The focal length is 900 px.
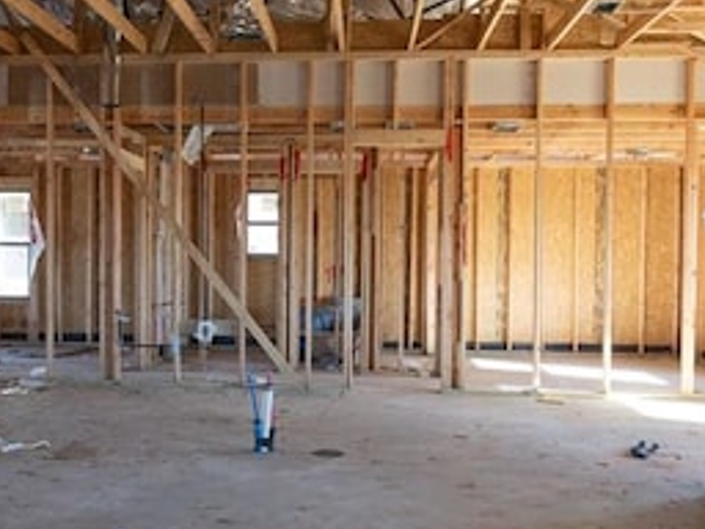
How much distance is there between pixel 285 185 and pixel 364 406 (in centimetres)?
278

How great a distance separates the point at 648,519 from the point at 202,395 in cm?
464

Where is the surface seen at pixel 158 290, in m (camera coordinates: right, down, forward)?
(-2.46, 0.33, 11.18)

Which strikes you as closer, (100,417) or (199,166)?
(100,417)

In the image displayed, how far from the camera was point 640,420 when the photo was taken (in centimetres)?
726

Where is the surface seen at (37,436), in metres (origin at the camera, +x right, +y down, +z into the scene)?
(-2.19, 1.19, 6.07)

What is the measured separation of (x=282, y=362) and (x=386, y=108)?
271 centimetres

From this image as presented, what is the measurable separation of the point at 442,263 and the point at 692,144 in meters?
2.54

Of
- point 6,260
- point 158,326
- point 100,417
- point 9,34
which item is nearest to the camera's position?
point 100,417

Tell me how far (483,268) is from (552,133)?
3.40m

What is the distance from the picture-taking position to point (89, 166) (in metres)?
11.7

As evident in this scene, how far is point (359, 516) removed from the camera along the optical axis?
14.3 ft

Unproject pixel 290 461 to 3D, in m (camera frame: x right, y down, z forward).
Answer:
(-0.39, 1.22, 5.51)

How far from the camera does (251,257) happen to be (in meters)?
12.7

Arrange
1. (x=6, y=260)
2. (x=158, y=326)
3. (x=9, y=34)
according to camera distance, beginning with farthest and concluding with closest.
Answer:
(x=6, y=260) → (x=158, y=326) → (x=9, y=34)

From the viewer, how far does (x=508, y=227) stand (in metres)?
12.3

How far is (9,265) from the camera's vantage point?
41.7 feet

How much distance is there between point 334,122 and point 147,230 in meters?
2.20

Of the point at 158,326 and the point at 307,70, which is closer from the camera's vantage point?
the point at 307,70

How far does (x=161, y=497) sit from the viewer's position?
4.60 metres

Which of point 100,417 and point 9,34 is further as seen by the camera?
point 9,34

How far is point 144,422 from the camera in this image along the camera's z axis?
6.69 meters

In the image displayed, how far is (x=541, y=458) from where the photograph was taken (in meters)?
5.76
